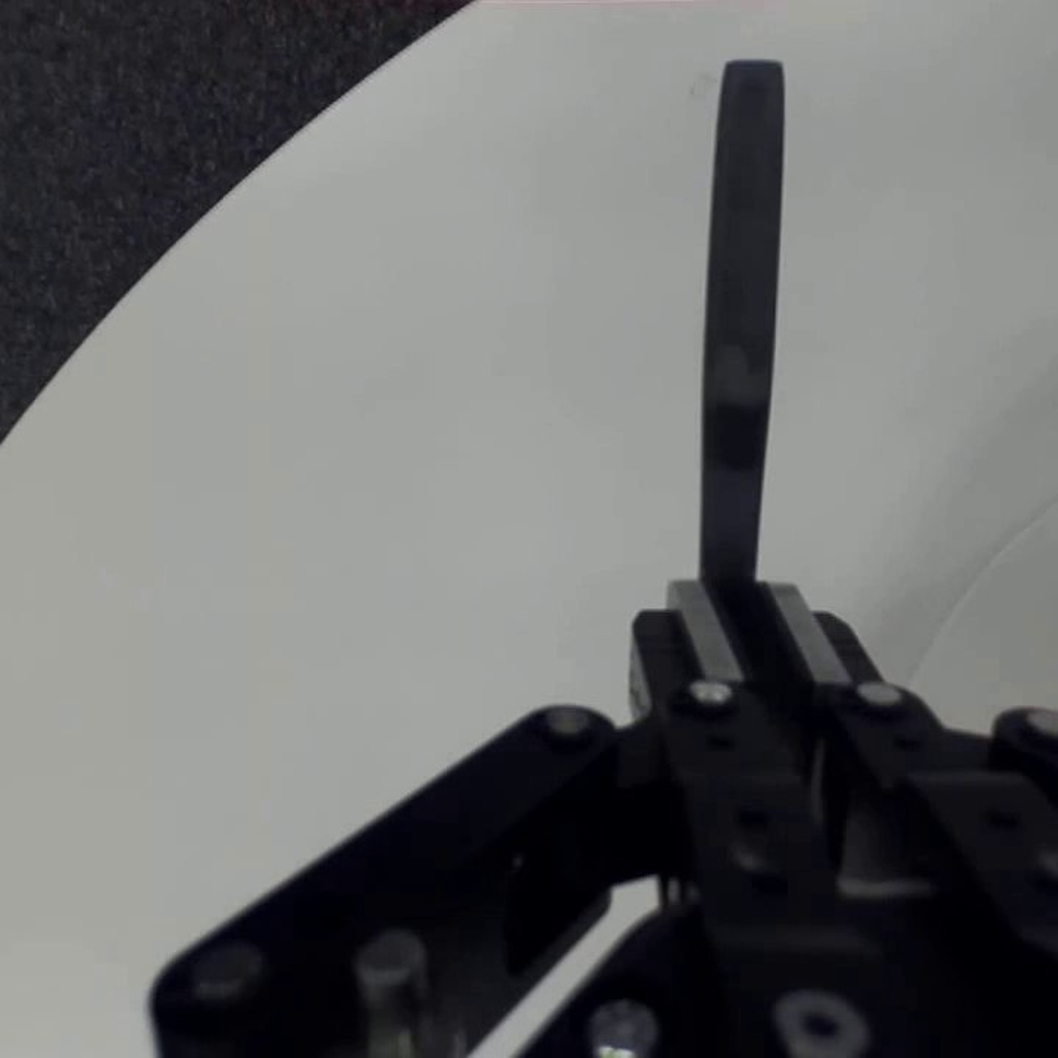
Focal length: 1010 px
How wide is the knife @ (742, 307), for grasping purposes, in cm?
About 1.2 cm.
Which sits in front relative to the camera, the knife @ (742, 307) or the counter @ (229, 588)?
The knife.
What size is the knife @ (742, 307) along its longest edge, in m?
About 0.084 m.
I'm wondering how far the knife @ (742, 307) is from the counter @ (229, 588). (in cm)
About 21.4 cm.
